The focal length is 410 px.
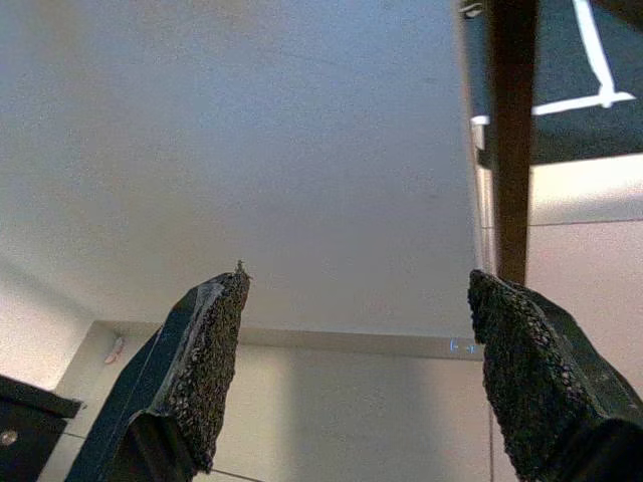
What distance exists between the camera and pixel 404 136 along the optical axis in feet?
1.29

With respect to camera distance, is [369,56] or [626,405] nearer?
[626,405]

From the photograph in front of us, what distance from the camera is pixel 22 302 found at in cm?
85.9

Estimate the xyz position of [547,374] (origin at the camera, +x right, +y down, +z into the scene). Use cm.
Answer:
(4.1, 2.5, 7.4)

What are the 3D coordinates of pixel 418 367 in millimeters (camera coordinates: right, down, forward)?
(193, 261, 811)

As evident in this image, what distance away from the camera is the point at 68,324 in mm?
916

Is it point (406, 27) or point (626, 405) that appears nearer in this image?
point (626, 405)

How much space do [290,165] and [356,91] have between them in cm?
11.6

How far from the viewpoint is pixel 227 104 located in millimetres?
397

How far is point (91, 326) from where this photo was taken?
94.4cm

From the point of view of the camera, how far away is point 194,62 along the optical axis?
0.37 m

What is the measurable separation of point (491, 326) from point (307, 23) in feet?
1.00

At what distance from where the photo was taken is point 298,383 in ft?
2.79

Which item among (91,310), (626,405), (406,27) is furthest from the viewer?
(91,310)

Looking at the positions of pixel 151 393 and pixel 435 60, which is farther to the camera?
pixel 435 60

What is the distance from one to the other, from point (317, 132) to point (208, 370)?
0.35 meters

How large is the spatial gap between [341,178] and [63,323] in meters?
0.80

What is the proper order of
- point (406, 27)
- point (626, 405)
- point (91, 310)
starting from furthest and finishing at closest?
point (91, 310) > point (406, 27) > point (626, 405)

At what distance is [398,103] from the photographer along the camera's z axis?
369 mm

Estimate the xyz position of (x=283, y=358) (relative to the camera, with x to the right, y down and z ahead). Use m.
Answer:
(-0.081, 0.262, 0.869)

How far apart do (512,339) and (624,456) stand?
0.03 m

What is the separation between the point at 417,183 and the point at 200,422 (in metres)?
0.39

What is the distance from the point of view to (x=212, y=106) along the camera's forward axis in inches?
15.83
